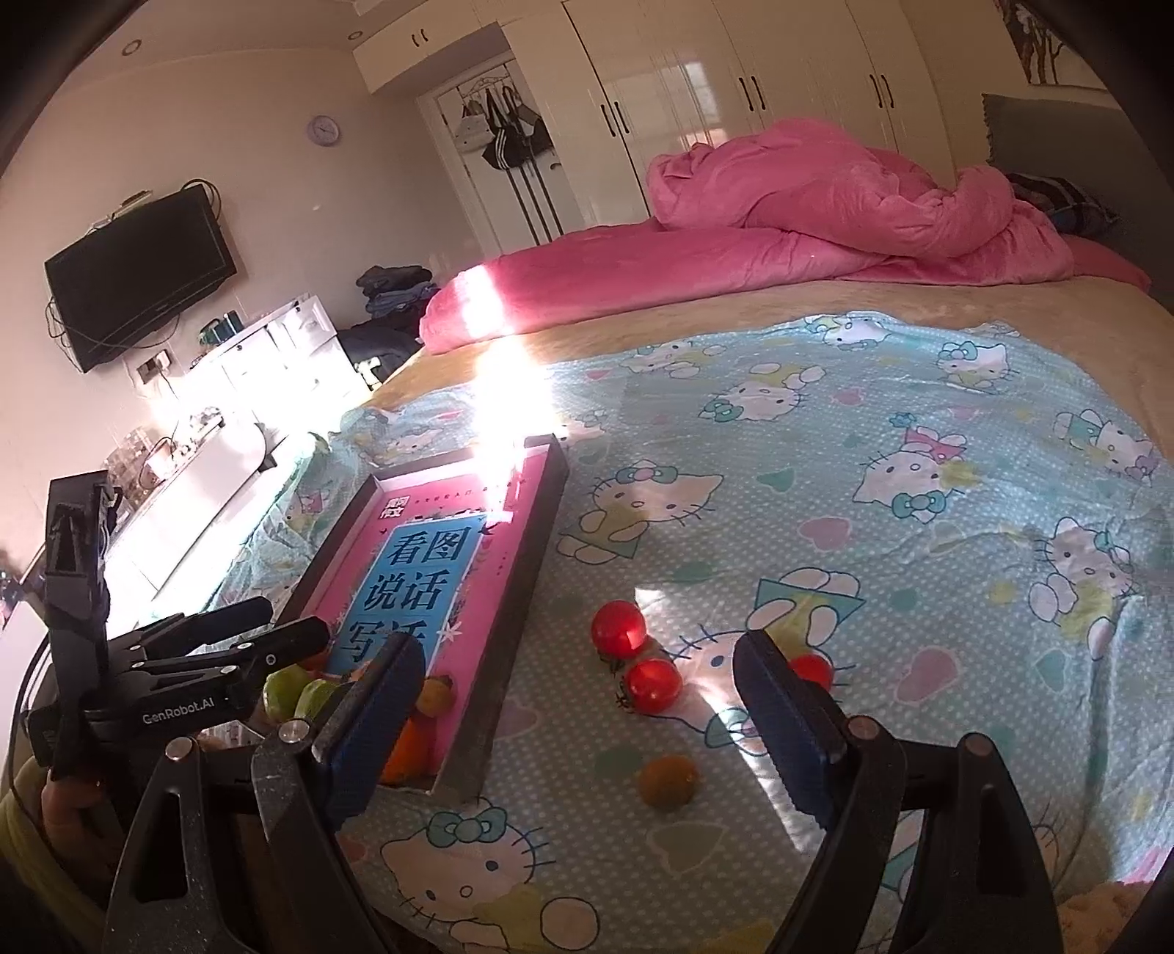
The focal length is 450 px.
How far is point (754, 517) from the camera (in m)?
0.290
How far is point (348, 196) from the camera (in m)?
1.776
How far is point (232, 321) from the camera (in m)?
1.133
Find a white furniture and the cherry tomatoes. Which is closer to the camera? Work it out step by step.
White furniture: at (243, 410), depth ≈ 113.0 cm
Cherry tomatoes: at (624, 630), depth ≈ 23.8 cm
Compare the depths: 23.8 < 113.0
Closer to the camera: cherry tomatoes
